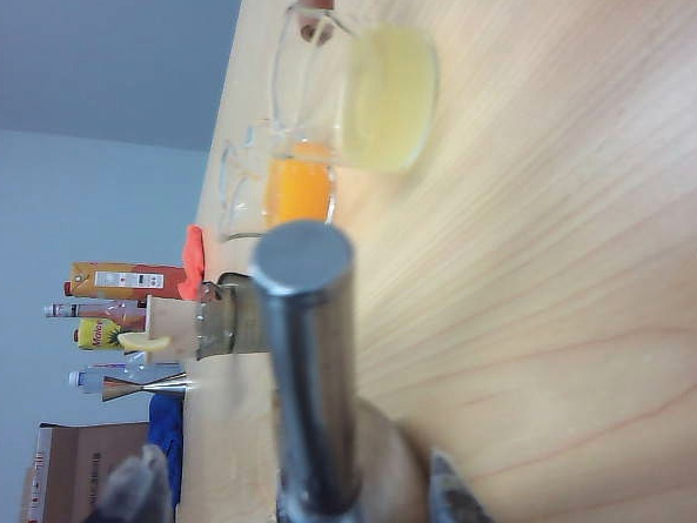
The handle seen at x=307, y=355 has a depth from the camera of 4.0 in.
The spot at pixel x=659, y=19 has a depth from the camera of 4.6 in.
The spot at pixel x=240, y=496 has a depth from the camera of 21.0 in.
The spot at pixel x=657, y=441 has a depth from the camera of 4.5 in.
The spot at pixel x=337, y=491 has a depth from the camera of 5.7 in.
The spot at pixel x=361, y=288 has a depth from the camera of 10.6 in.
Comparing how far the spot at pixel x=557, y=203 and the spot at pixel x=399, y=107 are from the camera, the nearer is the spot at pixel x=557, y=203.
